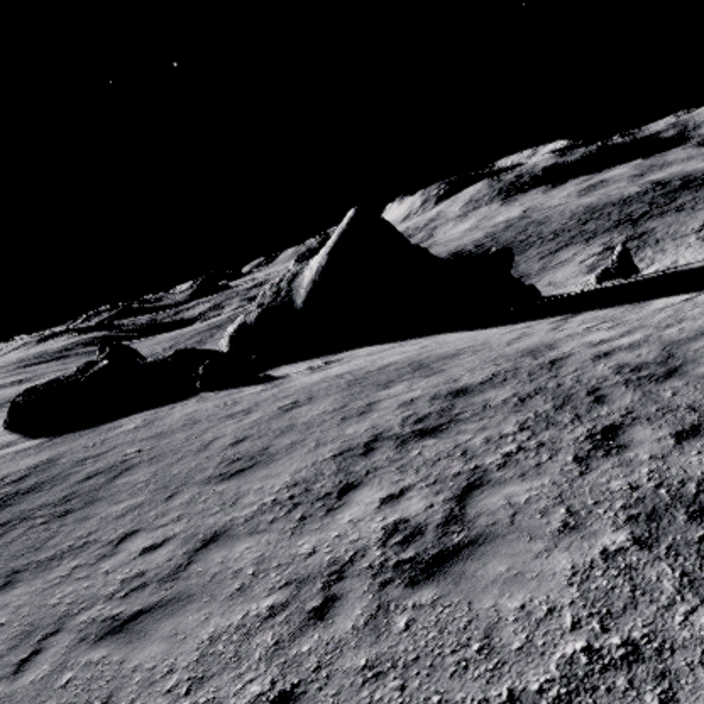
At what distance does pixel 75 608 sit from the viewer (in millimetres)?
7612

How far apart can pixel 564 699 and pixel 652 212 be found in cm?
6547

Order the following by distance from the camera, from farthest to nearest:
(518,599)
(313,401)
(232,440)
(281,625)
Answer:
(313,401) > (232,440) > (281,625) > (518,599)

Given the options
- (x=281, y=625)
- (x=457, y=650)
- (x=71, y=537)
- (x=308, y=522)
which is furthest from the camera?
(x=71, y=537)

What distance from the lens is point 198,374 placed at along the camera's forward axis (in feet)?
72.6

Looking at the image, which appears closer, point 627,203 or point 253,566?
point 253,566

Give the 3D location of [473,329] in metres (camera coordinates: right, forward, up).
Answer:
(4.45, 19.84, 0.73)

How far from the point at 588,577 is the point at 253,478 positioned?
6.74 meters

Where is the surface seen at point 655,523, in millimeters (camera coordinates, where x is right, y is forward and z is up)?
(3224, 5461, -1834)

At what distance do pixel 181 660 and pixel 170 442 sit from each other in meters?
9.27

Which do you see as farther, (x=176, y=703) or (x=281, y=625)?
(x=281, y=625)

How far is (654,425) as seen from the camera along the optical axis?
24.6ft

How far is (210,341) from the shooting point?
222ft

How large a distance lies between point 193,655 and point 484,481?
432 centimetres

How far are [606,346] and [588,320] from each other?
3911mm

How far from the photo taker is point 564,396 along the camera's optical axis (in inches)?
376

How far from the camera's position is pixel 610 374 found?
9869 mm

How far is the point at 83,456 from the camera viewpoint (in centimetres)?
1578

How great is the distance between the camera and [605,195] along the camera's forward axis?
79622 mm

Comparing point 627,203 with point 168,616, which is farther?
point 627,203

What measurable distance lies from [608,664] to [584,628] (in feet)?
1.38

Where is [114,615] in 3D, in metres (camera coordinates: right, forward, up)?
(-3.22, 7.11, -3.59)

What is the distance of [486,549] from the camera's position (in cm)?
596
